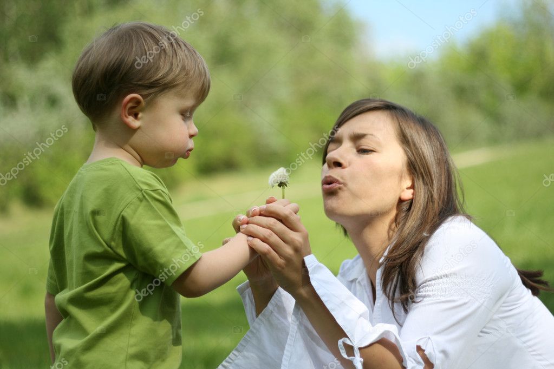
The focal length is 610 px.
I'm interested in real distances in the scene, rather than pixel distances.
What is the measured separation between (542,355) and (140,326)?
1.72m

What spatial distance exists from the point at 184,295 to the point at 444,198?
134 centimetres

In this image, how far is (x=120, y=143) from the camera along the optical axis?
7.38 feet

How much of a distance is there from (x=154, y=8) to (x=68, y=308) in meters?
14.0

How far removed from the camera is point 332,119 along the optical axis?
63.1ft

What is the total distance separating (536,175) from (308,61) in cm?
1082

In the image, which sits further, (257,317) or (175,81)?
(257,317)

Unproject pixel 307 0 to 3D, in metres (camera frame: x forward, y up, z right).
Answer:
(21.92, 6.59, 1.08)

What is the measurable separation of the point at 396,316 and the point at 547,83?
18970mm

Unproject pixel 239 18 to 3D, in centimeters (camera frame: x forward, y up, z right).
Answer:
(1844, 499, -114)

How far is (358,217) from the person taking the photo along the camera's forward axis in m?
2.78

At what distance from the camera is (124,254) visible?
2086 mm

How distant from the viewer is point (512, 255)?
714 cm

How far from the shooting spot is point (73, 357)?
2.08m

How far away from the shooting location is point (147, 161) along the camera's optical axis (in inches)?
91.4

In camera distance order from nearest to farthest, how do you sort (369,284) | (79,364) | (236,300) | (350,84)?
(79,364)
(369,284)
(236,300)
(350,84)

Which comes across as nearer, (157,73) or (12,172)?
(157,73)

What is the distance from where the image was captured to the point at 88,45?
2.32 m

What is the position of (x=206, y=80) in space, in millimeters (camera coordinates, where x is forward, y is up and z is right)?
(2363, 402, -271)

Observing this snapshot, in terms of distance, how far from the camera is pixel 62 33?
13742 mm

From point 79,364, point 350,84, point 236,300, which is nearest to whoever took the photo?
point 79,364

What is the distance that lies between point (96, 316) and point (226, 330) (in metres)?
2.90

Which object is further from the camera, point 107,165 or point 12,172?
point 12,172
